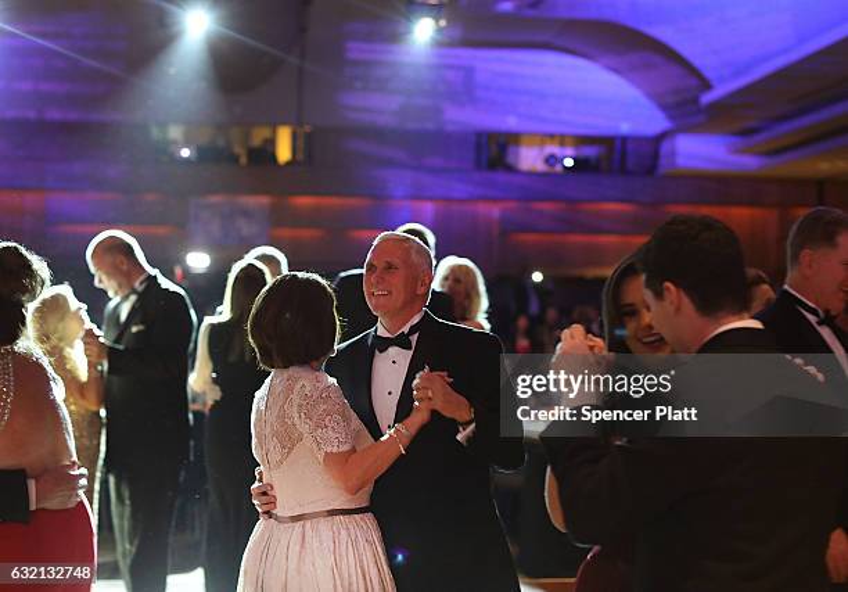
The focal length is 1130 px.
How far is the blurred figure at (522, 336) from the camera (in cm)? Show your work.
Edge pixels: (522, 313), (522, 353)
True size ≈ 35.6 cm
Apparent size = 353 − 313 = 40 px
Distance from the camera = focal length × true size ÷ apparent size = 1130 × 35.6 ÷ 40 = 1005.7 cm
